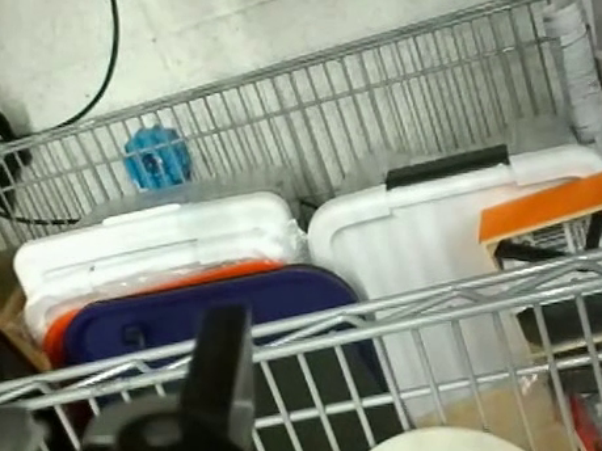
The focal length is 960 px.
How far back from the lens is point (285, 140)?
116.5 centimeters.
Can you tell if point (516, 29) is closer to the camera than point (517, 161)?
No.
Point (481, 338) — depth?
90.5 centimeters.
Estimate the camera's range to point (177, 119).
120.0 centimeters.
